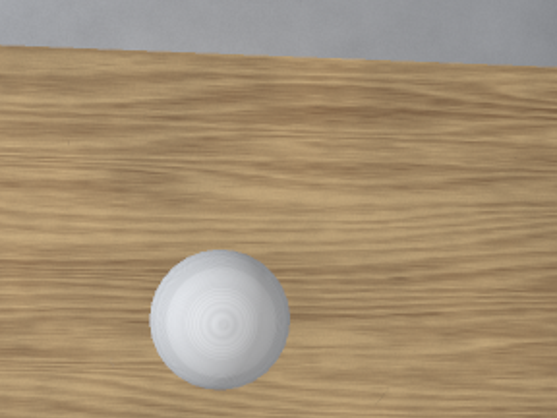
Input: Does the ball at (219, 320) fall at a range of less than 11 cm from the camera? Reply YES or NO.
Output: NO
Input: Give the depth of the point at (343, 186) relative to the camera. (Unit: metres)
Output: 0.32 m
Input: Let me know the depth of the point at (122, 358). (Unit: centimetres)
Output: 31 cm
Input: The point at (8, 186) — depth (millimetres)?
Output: 311 mm
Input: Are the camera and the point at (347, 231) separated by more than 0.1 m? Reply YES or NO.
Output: YES
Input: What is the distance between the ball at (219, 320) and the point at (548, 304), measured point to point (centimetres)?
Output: 14 cm
